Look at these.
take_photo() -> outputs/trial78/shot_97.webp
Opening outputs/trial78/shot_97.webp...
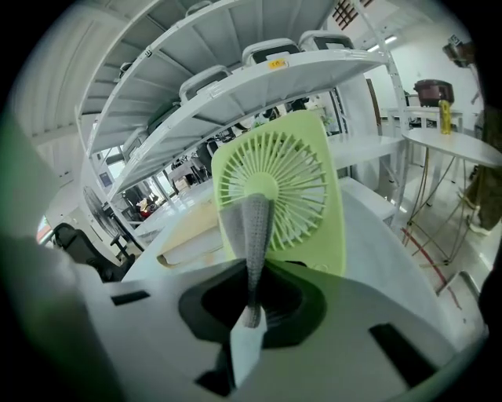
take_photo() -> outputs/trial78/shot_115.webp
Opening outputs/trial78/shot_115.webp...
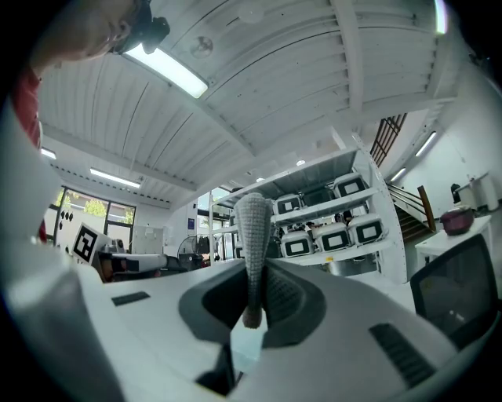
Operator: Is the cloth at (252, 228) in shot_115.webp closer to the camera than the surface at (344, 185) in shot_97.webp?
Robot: Yes
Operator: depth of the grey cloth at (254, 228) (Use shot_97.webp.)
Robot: 9.3 centimeters
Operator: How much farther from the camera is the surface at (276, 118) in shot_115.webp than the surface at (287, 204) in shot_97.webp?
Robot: 153.9 centimeters
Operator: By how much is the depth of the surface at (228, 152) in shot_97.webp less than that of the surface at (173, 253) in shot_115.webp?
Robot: 304.8 centimeters
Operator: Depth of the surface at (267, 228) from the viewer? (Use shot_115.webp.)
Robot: 9.2 centimeters
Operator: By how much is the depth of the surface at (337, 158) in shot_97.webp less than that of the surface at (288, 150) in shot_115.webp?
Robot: 148.4 centimeters
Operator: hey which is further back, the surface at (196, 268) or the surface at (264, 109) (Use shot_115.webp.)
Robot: The surface at (196, 268)
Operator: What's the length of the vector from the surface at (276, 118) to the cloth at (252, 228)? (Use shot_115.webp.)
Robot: 204.7 centimeters
